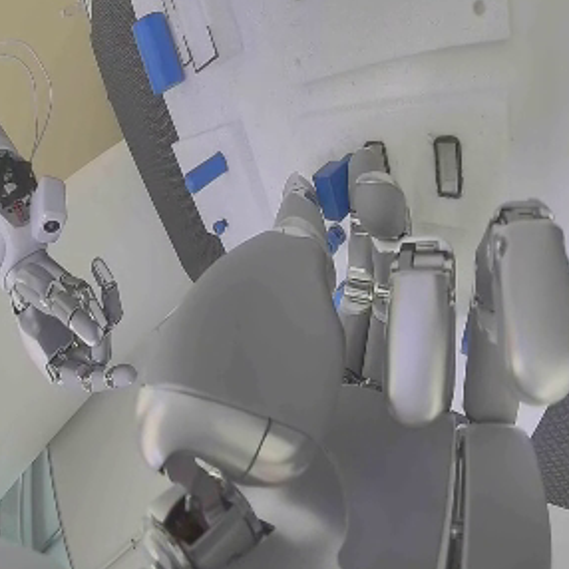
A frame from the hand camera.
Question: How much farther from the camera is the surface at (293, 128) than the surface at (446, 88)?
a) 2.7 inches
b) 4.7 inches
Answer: a

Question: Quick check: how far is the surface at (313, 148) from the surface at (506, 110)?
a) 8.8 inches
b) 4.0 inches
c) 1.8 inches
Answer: b

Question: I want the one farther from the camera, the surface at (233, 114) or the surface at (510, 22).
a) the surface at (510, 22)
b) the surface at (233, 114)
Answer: b

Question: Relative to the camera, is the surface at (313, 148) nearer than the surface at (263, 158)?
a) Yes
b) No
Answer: a

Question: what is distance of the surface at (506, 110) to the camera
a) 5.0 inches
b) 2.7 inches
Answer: b

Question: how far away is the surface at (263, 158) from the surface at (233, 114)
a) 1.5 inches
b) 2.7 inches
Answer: a

